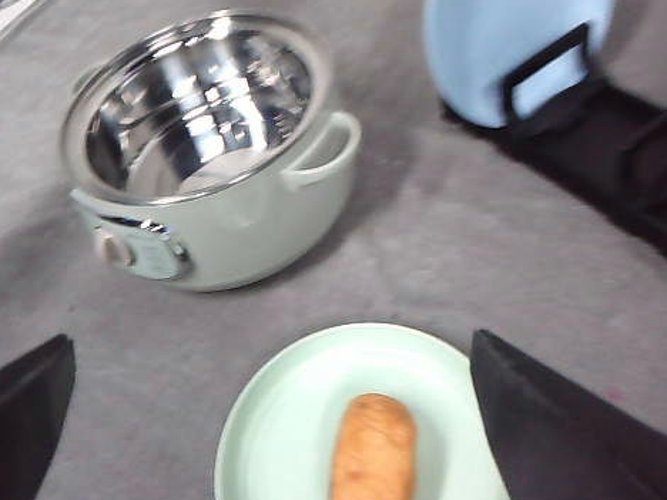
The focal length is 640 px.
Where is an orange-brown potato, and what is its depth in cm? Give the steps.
Position in the image: (372, 472)
Opposite edges: (333, 466), (414, 470)
Size in the image = √((414 - 333)² + (470 - 466)²) = 81 px
Physical size ≈ 5.0 cm
Distance from the camera = focal length · physical size / size in the image = 640 · 5.0 / 81 = 39.5 cm
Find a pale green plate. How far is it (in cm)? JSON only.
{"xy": [271, 479], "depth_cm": 44.7}
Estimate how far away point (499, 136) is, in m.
0.591
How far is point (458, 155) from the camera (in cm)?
60.7
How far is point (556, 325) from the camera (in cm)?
47.6
